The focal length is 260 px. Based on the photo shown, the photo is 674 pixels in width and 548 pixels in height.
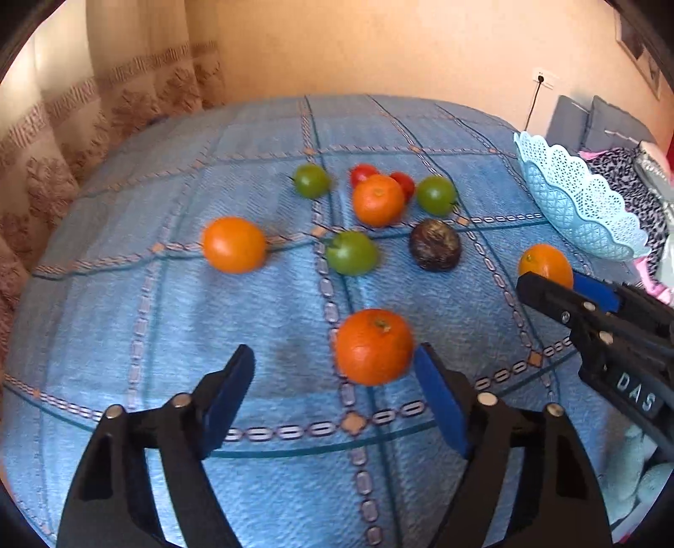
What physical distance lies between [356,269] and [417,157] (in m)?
0.19

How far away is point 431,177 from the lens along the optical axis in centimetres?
18.9

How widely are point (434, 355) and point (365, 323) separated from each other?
34mm

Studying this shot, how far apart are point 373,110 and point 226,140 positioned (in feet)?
0.77

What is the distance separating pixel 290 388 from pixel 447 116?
46.7 centimetres

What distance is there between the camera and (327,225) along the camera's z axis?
0.618 ft

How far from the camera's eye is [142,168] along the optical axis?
9.68 inches

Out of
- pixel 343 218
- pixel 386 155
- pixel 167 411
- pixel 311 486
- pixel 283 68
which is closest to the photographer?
pixel 167 411

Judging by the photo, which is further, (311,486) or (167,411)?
(311,486)

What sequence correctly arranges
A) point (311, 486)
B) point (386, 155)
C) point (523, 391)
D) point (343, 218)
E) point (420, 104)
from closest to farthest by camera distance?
point (311, 486), point (523, 391), point (343, 218), point (386, 155), point (420, 104)

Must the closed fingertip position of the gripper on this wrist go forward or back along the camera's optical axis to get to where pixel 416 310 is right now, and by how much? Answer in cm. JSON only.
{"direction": "forward", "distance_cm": 2.1}

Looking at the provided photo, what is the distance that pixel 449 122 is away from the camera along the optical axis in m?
0.34

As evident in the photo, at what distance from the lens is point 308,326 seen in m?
0.14

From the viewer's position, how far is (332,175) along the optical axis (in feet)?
0.76

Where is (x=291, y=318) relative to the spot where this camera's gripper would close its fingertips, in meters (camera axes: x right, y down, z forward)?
(-0.024, -0.012, 0.016)

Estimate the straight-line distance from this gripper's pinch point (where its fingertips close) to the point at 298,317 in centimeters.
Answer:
2.9

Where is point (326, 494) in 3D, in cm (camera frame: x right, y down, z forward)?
(-0.4, 10.2, 9.1)

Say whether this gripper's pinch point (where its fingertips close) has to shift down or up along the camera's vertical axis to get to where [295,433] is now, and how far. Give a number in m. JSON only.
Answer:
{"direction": "down", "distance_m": 0.041}

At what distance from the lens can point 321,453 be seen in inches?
4.12

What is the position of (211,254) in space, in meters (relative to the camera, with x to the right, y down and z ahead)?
(-0.075, -0.015, 0.146)

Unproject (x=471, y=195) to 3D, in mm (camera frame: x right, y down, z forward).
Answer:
(138, -84, 224)

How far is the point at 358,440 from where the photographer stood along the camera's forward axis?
0.356ft

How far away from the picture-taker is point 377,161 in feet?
0.82

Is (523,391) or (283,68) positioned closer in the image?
(523,391)

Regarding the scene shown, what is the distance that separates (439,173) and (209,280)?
23.9 cm

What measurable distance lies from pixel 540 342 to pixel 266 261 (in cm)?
20.1

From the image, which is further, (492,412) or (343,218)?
(343,218)
